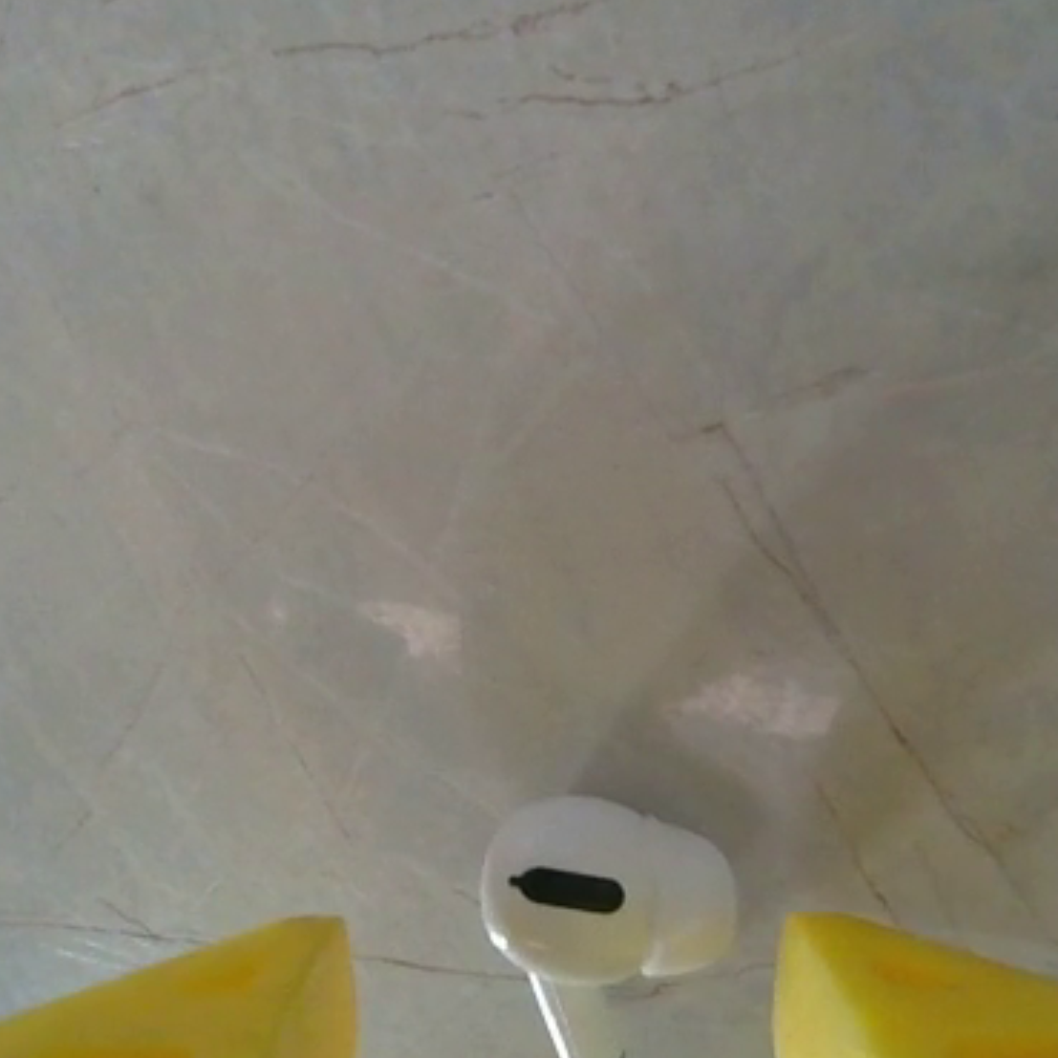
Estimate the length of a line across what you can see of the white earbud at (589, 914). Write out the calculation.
Actual size ≈ 1.8 cm
Edges: (497, 832), (657, 976)
Apparent size = √((657 − 497)² + (976 − 832)²) = 215 px
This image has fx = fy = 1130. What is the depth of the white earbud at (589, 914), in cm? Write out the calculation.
Distance from the camera = focal length × actual size / apparent size = 1130 × 1.8 / 215 = 9.5 cm
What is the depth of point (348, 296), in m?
0.09
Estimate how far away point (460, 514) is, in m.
0.09
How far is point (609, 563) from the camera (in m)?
0.09
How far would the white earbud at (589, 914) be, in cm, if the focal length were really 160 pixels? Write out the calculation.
Distance from the camera = focal length × actual size / apparent size = 160 × 1.8 / 215 = 1.3 cm
